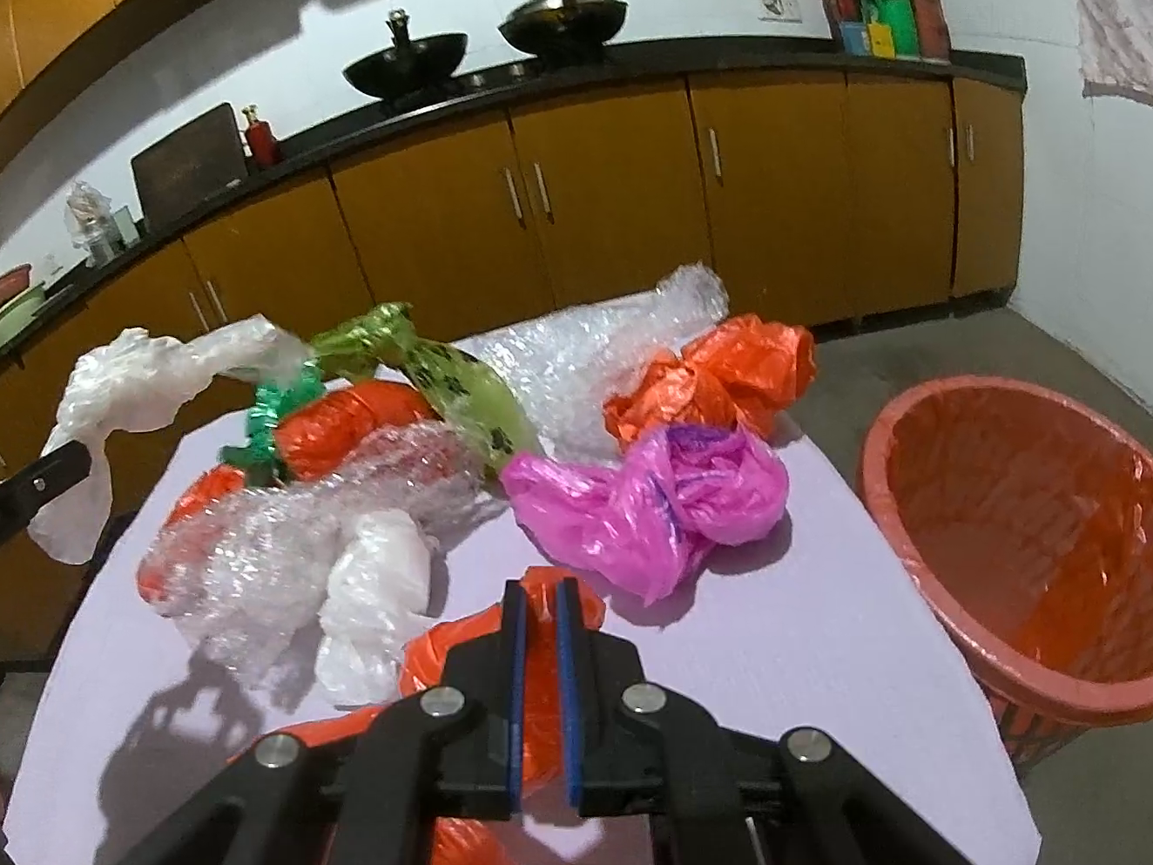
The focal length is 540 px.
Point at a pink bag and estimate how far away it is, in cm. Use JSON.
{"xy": [691, 489], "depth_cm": 22.5}
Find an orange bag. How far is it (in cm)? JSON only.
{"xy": [318, 434], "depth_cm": 25.6}
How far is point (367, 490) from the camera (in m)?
0.26
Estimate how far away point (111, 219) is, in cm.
116.6
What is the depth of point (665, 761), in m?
0.07
